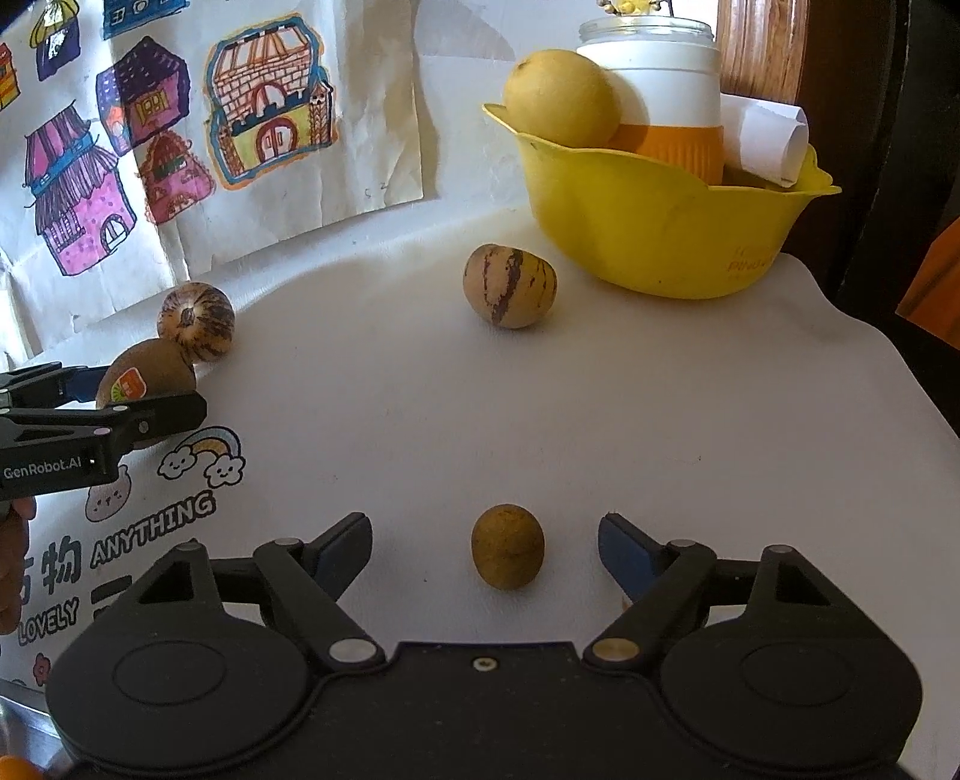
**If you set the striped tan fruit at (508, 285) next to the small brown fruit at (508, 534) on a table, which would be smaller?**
The small brown fruit.

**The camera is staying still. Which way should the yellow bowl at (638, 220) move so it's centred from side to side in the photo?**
Left.

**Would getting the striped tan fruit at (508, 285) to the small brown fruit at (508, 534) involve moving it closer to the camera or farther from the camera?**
Closer.

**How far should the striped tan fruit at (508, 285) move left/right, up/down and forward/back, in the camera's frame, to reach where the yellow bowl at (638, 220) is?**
Right 6.3 cm, up 3.1 cm, back 1.9 cm.

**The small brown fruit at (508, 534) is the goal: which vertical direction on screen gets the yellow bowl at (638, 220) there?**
Down.

